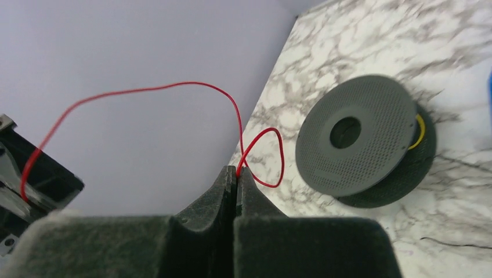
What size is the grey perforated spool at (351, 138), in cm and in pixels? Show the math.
Physical span ≈ 19.1 cm
Opposite edges: (307, 183), (403, 87)
Span in the image = √((403 − 307)² + (183 − 87)²) = 136 px
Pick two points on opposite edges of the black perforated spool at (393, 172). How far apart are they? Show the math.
Physical span ≈ 14.8 cm
Opposite edges: (363, 207), (433, 127)
Span in the image = √((433 − 363)² + (207 − 127)²) = 106 px
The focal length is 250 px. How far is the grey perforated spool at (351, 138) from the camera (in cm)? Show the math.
Depth = focal length × physical span ÷ span in the image = 250 × 19.1 ÷ 136 = 35.1 cm
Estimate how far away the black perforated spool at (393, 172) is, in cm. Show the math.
Depth = focal length × physical span ÷ span in the image = 250 × 14.8 ÷ 106 = 34.9 cm
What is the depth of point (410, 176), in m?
0.340
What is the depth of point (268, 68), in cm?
85.6
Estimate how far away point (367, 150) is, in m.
0.338
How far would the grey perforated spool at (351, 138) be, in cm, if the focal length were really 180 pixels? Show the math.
Depth = focal length × physical span ÷ span in the image = 180 × 19.1 ÷ 136 = 25.3 cm
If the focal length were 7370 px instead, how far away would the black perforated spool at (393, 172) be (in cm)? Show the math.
Depth = focal length × physical span ÷ span in the image = 7370 × 14.8 ÷ 106 = 1029.0 cm
